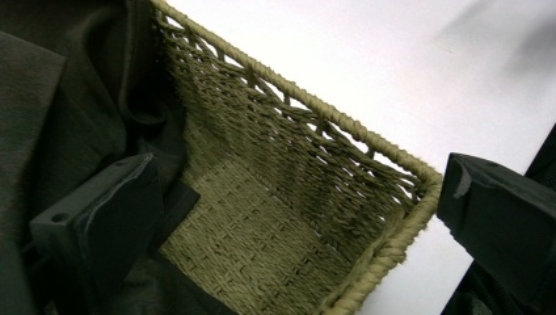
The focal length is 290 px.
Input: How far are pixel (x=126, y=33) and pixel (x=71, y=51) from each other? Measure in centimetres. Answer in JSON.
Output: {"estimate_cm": 3}
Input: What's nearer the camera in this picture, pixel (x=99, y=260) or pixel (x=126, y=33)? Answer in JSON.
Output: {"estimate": "pixel (x=99, y=260)"}
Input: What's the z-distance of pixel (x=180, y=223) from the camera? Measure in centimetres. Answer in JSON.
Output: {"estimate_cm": 21}
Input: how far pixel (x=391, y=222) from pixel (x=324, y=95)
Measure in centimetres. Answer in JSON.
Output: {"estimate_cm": 20}
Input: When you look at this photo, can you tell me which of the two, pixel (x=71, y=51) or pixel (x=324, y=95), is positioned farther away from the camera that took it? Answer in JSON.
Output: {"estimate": "pixel (x=324, y=95)"}
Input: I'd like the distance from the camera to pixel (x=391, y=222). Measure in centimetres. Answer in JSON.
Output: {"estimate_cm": 12}
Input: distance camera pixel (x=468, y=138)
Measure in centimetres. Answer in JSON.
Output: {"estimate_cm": 26}
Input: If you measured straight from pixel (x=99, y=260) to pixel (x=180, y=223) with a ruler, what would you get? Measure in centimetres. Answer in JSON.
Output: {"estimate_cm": 16}
